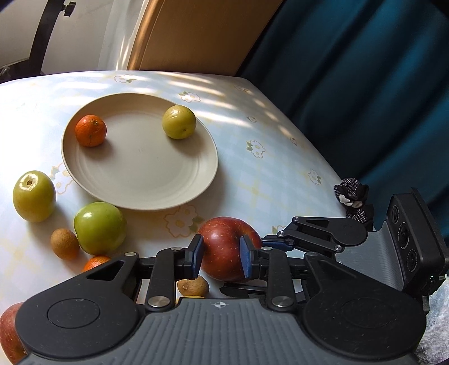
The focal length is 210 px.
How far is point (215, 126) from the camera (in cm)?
35.5
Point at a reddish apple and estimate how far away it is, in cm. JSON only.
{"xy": [222, 233], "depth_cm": 15.3}
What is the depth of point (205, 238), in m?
0.153
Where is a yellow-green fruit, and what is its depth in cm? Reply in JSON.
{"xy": [178, 119], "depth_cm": 25.7}
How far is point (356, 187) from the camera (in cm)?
36.8
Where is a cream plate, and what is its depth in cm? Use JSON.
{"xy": [141, 169], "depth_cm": 23.1}
